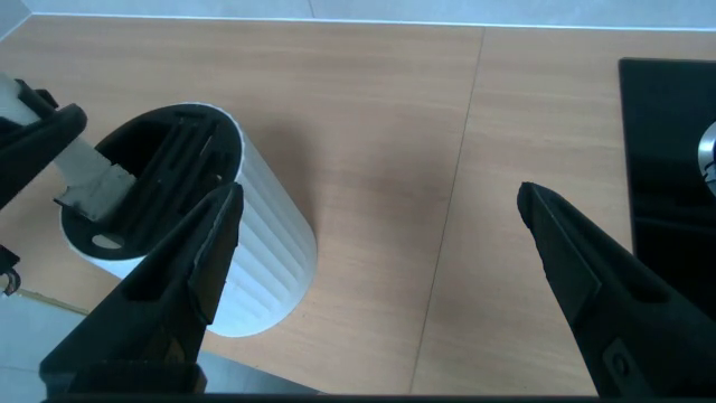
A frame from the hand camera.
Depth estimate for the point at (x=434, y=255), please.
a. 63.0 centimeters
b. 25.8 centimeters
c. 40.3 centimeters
c
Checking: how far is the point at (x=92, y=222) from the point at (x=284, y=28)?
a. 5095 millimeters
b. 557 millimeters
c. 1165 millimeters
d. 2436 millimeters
b
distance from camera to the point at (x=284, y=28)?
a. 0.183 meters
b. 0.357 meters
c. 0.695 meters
c
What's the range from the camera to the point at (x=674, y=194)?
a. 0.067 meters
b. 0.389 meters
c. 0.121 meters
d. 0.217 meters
b
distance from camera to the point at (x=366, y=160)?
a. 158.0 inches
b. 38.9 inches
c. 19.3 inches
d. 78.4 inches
c
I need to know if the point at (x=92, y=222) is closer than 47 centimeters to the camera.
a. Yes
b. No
a
